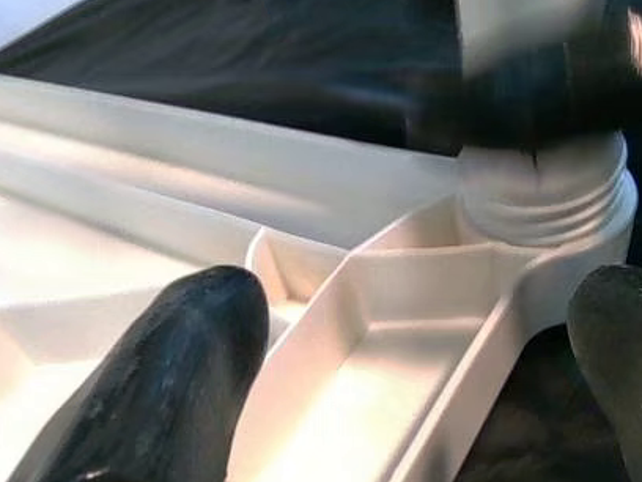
- shallower of the surface at [54, 66] and the surface at [359, 427]: the surface at [359, 427]
- shallower of the surface at [317, 402] and the surface at [24, 479]: the surface at [24, 479]
- shallower of the surface at [365, 364] and the surface at [188, 191]: the surface at [365, 364]
- the surface at [435, 304] distance from viewpoint: 18 cm
- Euclidean distance the surface at [317, 402] to the surface at [54, 66]: 44 cm
